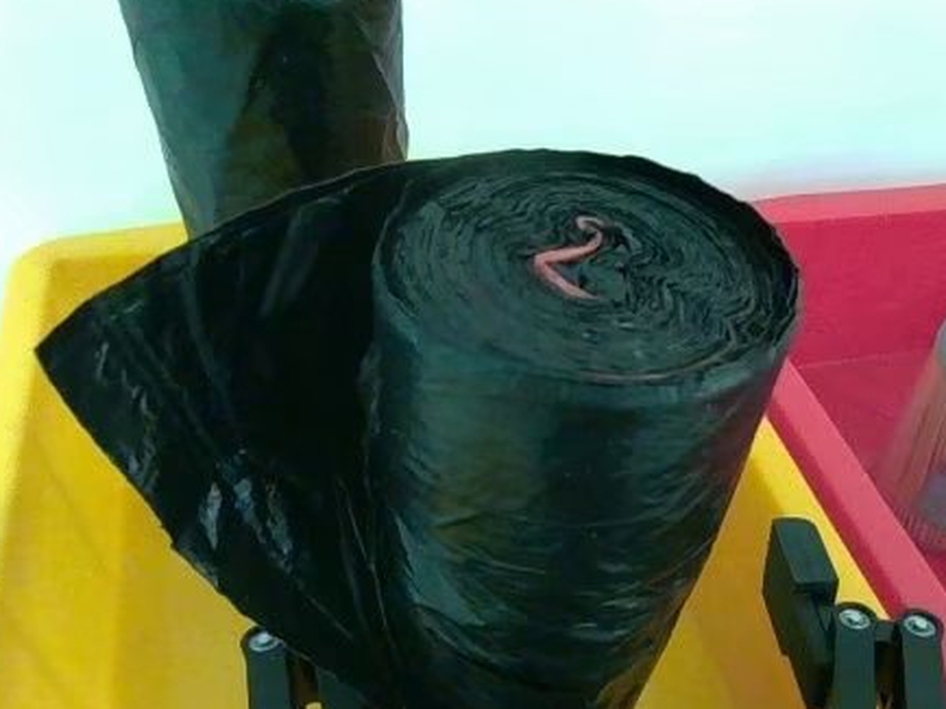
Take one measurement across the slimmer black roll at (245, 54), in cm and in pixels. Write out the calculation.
Physical size ≈ 4.8 cm
Endpoints: (142, 85), (399, 9)
Apparent size = √((399 − 142)² + (85 − 9)²) = 268 px
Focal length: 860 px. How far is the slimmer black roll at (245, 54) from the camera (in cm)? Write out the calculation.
Depth = focal length × physical size ÷ apparent size = 860 × 4.8 ÷ 268 = 15.4 cm
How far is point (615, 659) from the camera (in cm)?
11.4
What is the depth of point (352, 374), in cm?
10.8
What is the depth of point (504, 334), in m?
0.08
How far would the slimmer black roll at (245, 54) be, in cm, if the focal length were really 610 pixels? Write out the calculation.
Depth = focal length × physical size ÷ apparent size = 610 × 4.8 ÷ 268 = 10.9 cm
